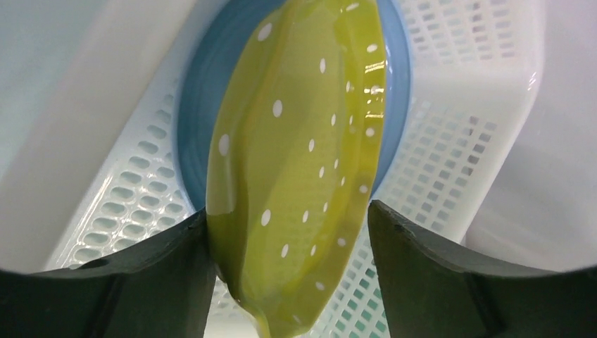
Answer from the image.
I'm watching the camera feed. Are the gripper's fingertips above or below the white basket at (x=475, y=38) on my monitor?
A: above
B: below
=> B
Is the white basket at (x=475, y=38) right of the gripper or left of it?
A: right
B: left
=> A
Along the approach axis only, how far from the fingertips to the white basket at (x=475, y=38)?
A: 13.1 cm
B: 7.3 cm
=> A
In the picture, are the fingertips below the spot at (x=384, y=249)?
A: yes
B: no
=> B
